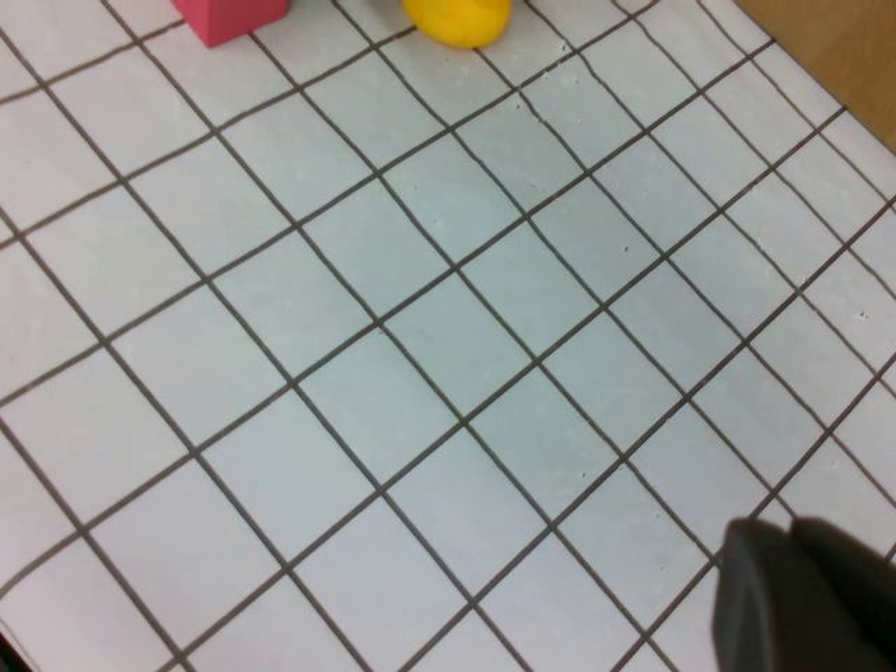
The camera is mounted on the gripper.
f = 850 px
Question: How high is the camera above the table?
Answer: 28.2cm

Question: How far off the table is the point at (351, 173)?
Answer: 0.0cm

